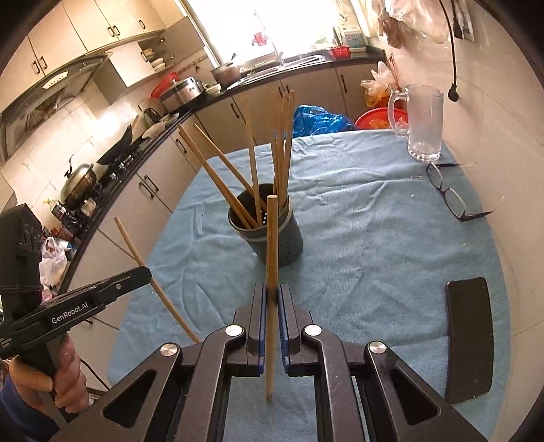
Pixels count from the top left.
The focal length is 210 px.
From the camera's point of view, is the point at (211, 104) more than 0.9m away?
Yes.
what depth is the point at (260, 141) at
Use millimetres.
Approximately 1506mm.
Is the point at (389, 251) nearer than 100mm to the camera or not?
No.
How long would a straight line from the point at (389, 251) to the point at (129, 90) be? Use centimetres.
Approximately 198.0cm.
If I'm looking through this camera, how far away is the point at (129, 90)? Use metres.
Approximately 1.116m.
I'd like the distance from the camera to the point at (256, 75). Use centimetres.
Approximately 127.8cm.
